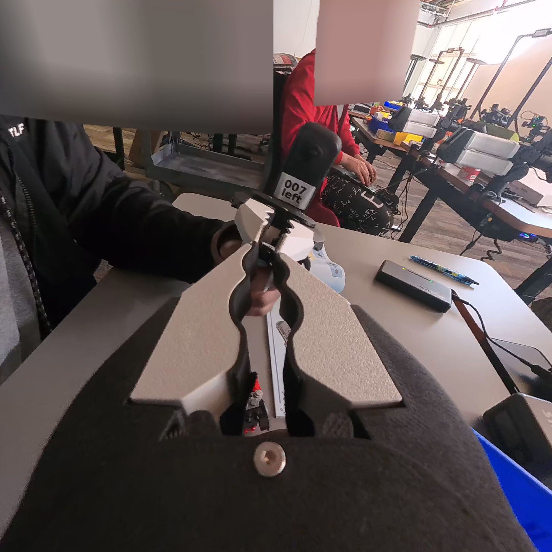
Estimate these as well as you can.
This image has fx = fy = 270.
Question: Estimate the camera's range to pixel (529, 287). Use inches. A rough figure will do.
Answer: Its depth is about 49in.

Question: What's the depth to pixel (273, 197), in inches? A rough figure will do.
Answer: 12in.

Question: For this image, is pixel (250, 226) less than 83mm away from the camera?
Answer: No.

